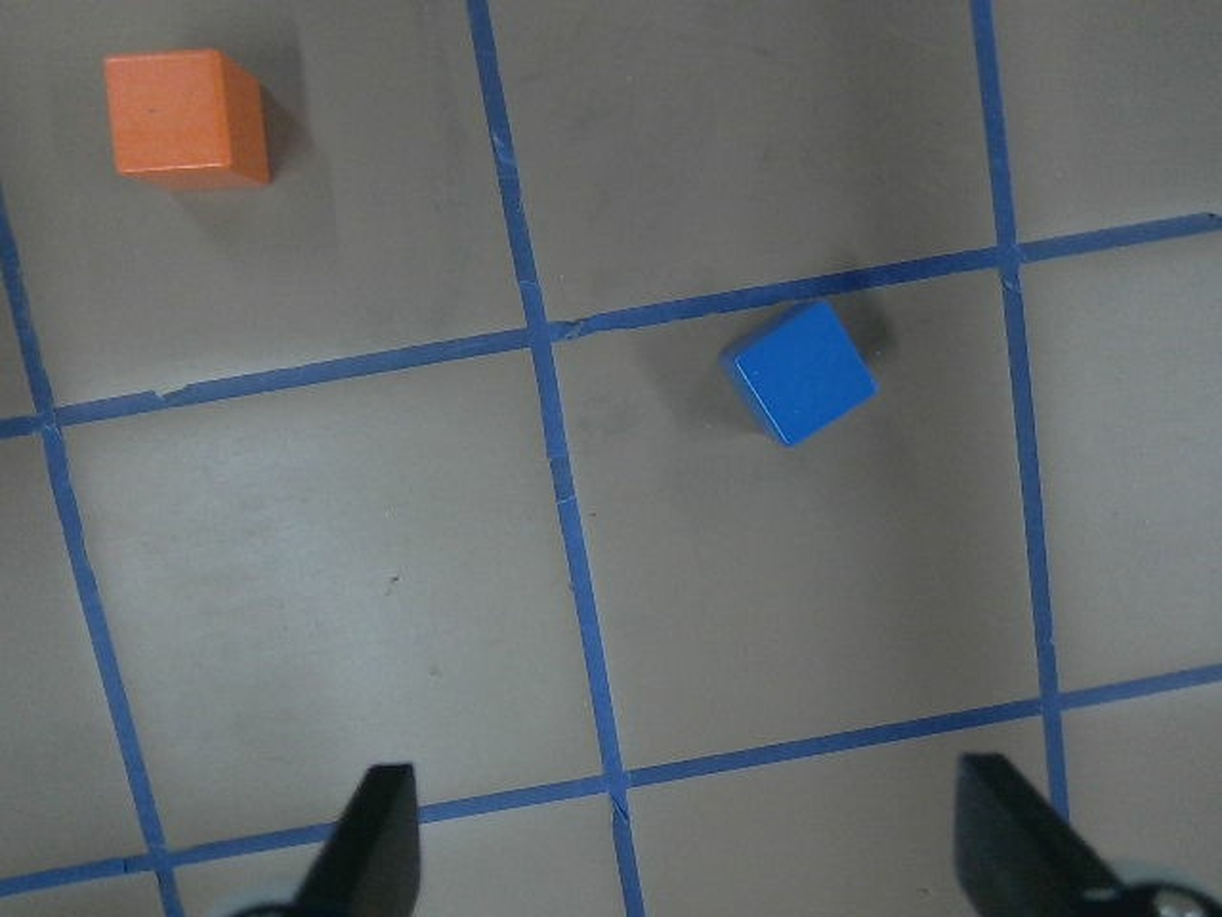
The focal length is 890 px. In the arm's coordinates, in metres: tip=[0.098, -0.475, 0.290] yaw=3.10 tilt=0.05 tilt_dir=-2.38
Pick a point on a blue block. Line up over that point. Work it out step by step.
Blue block: at (799, 373)
Where the gripper would land: (620, 528)
Offset right in the image ≈ 0.080 m
Offset up in the image ≈ 0.076 m
Image right, in the arm's axes = (cos(yaw), sin(yaw)) = (cos(3.10), sin(3.10)) = (-0.999, 0.042)
Image up, in the arm's axes = (-sin(yaw), cos(yaw)) = (-0.042, -0.999)
Move = offset right · image right + offset up · image up = 0.080 · (-0.999, 0.042) + 0.076 · (-0.042, -0.999) = (-0.083, -0.073) m
New position = tip + move = (0.098, -0.475) + (-0.083, -0.073) = (0.015, -0.548) m
Distance to move = √((-0.083)² + (-0.073)²) = 0.111 m
Lined up to begin with (within 0.02 m)? 0.111 ≥ 0.02, so no
